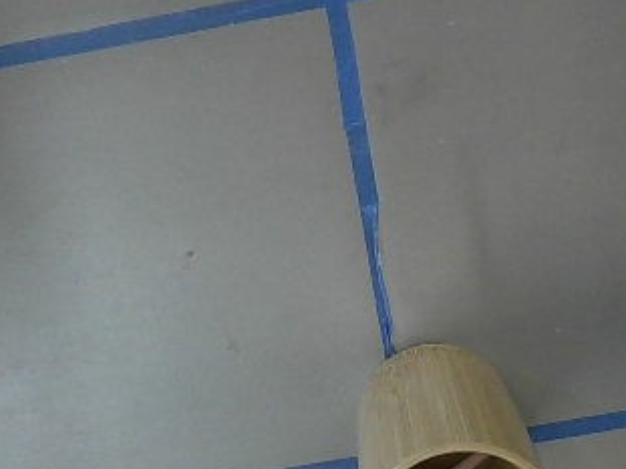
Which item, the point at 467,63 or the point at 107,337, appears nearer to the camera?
the point at 467,63

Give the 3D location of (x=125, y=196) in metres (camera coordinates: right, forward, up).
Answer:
(-0.092, 0.469, 0.018)

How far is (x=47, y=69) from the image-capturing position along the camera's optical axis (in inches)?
18.02

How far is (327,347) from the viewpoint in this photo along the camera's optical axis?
0.480 m

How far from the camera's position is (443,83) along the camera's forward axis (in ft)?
1.481

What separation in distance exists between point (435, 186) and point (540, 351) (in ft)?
0.337

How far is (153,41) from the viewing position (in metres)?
0.453

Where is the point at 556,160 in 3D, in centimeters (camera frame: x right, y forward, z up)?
(11.9, 45.7, 3.6)

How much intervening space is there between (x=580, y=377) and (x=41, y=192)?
289mm

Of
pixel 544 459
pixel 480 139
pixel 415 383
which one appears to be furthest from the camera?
pixel 544 459

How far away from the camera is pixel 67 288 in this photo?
1.573 ft

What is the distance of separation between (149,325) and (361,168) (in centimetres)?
13.4

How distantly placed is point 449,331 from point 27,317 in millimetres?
215

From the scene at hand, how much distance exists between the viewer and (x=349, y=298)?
47.5cm

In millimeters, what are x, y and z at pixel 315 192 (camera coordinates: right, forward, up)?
(1, 464, 21)

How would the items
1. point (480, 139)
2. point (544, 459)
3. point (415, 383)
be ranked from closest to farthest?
point (415, 383) → point (480, 139) → point (544, 459)

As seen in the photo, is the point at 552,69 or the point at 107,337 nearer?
the point at 552,69

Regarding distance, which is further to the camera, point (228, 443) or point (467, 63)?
point (228, 443)

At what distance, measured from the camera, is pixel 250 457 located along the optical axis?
1.623ft

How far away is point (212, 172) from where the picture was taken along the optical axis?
46.4cm

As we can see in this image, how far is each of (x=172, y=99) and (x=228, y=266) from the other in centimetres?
8.6

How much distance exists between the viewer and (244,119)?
1.505ft

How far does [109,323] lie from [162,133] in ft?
0.330
